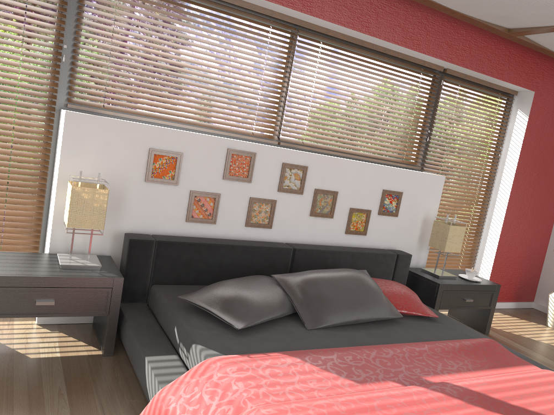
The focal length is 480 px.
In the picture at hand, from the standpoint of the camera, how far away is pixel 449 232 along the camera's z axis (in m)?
3.72

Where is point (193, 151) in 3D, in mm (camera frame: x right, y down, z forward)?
(-507, -342, 2956)

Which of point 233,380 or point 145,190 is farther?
point 145,190

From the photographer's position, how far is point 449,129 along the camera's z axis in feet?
14.4

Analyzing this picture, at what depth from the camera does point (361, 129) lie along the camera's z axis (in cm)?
392

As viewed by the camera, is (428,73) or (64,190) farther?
(428,73)

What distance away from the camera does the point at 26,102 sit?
2744 mm

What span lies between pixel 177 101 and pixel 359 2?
1.46m

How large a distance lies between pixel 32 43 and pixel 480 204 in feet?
13.1

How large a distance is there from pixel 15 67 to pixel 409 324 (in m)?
2.71

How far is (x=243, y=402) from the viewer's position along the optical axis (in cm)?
169

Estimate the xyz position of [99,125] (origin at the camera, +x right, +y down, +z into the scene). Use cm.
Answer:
(-98, -45, 268)

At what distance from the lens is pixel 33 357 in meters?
2.36

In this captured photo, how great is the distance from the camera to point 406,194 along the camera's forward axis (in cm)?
383

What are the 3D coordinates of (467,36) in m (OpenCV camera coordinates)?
(1.55, -1.39, 3.94)

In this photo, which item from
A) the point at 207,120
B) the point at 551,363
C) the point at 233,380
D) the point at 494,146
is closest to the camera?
the point at 233,380

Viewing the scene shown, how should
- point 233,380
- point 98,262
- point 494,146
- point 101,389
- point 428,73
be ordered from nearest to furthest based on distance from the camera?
1. point 233,380
2. point 101,389
3. point 98,262
4. point 428,73
5. point 494,146

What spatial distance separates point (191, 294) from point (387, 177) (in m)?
1.88

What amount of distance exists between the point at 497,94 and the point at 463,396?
3.36 m

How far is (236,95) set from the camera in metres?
3.29

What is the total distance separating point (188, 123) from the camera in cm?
317

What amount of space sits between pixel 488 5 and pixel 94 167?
2.65 m

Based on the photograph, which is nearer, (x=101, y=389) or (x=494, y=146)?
(x=101, y=389)
